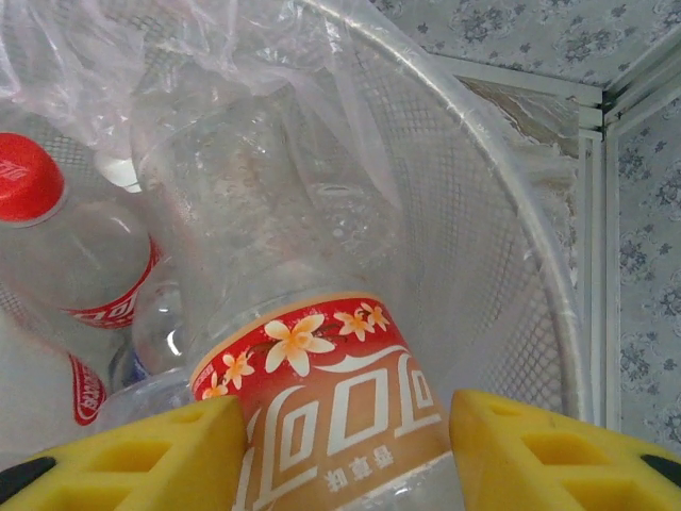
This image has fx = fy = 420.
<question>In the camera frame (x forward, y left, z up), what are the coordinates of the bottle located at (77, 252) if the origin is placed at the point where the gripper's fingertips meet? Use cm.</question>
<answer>(9.3, 12.1, 3.7)</answer>
